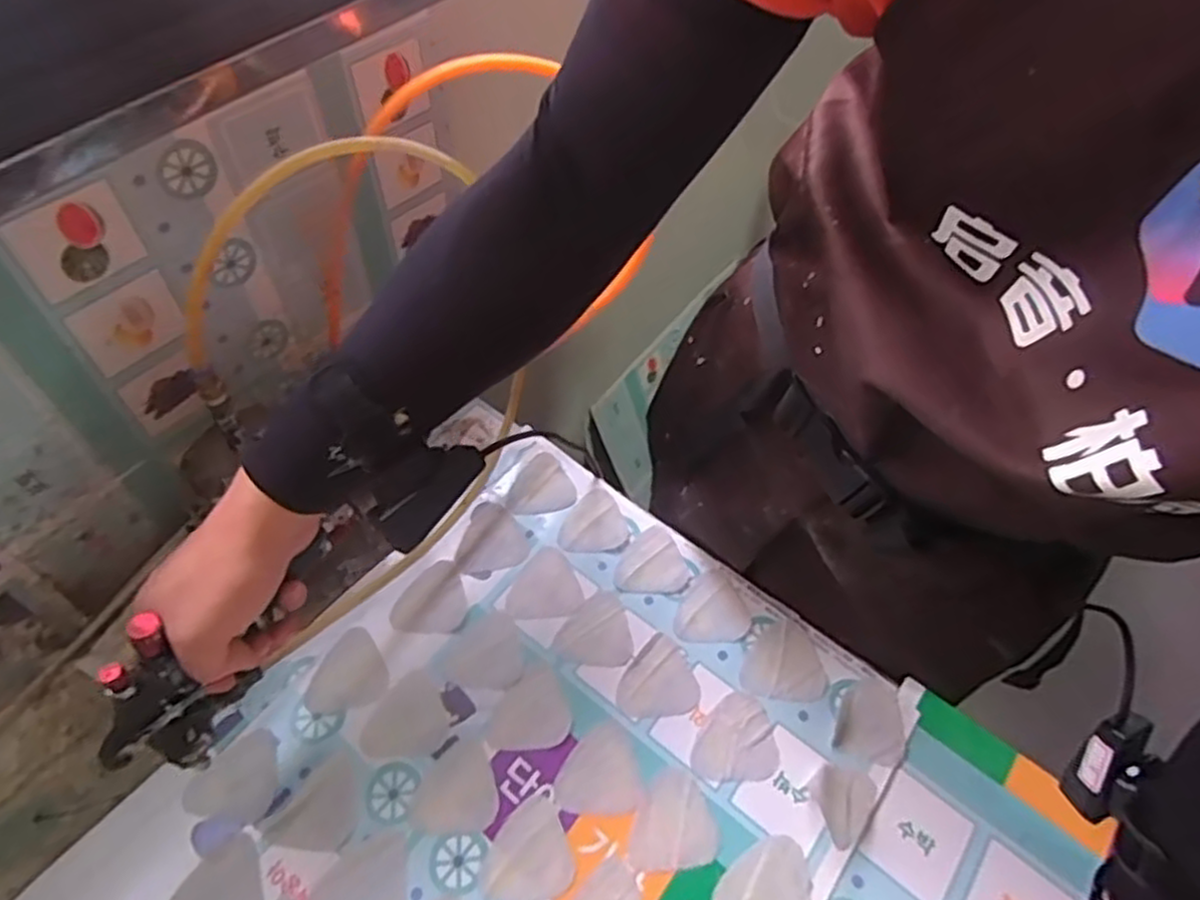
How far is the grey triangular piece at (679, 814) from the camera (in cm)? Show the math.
Edges: (673, 769), (673, 871)
Actual size ≈ 6.9 cm
Size in pixels = 871 - 769 = 102 px
Focal length ≈ 720 px
Distance = focal length × actual size / size in pixels = 720 × 6.9 / 102 = 48.7 cm
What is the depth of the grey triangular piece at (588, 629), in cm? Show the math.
Edges: (552, 644), (633, 644)
Actual size ≈ 6.4 cm
Size in pixels = 633 - 552 = 81 px
Distance = focal length × actual size / size in pixels = 720 × 6.4 / 81 = 56.9 cm
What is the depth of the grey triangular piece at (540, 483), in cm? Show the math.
Edges: (504, 497), (577, 496)
Actual size ≈ 6.4 cm
Size in pixels = √((577 - 504)² + (497 - 496)²) = 73 px
Distance = focal length × actual size / size in pixels = 720 × 6.4 / 73 = 63.1 cm
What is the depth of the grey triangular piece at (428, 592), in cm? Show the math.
Edges: (393, 606), (468, 606)
Actual size ≈ 5.9 cm
Size in pixels = 468 - 393 = 75 px
Distance = focal length × actual size / size in pixels = 720 × 5.9 / 75 = 56.6 cm
